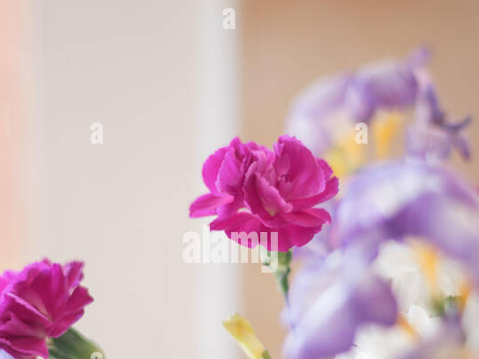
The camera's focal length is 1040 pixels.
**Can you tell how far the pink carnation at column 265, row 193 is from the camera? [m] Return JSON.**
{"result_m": 0.38}

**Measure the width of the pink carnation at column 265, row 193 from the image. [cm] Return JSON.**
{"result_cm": 5}

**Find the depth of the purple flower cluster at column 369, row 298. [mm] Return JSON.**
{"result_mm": 296}

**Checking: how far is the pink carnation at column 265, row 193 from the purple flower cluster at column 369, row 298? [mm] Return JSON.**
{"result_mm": 93}

